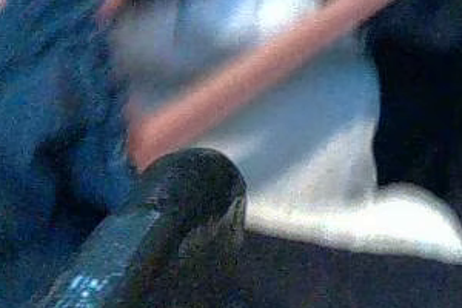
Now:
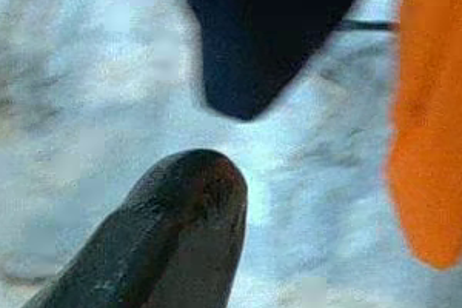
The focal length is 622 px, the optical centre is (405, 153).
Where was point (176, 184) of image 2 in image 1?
on the gripper
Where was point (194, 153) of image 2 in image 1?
on the gripper
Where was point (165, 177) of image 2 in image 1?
on the gripper
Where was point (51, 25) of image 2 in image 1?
hidden
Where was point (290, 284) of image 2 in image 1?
out of view
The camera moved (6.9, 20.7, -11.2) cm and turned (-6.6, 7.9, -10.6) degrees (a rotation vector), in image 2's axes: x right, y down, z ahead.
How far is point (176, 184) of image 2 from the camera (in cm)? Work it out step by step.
In image 1: it moves with the camera, so can't triangulate
Depth by eye ≈ 8.1 cm
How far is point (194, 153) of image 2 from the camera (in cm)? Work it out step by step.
In image 1: it moves with the camera, so can't triangulate
Depth by eye ≈ 9.1 cm
